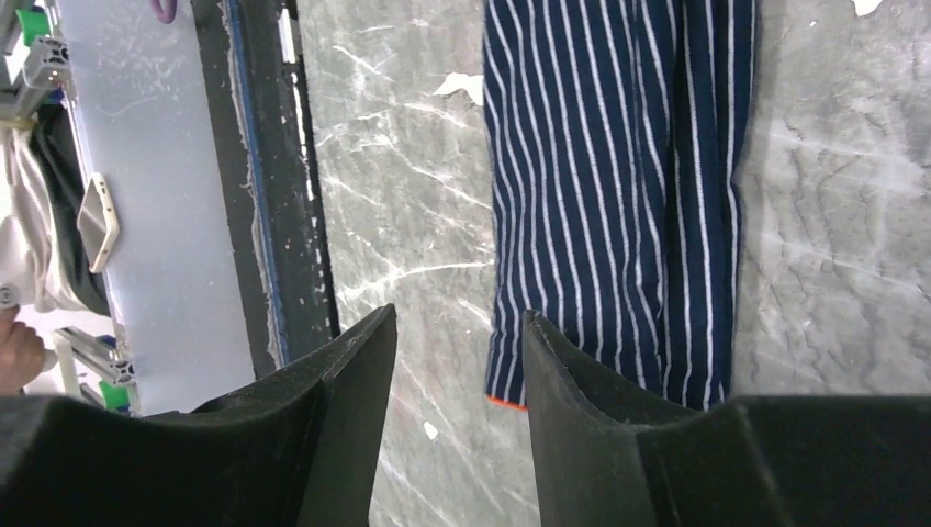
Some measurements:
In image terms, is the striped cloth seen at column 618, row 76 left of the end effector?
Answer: No
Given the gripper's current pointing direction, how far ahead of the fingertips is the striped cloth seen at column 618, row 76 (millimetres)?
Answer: 63
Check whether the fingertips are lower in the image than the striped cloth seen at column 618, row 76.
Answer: Yes
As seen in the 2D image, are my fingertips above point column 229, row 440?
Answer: Yes
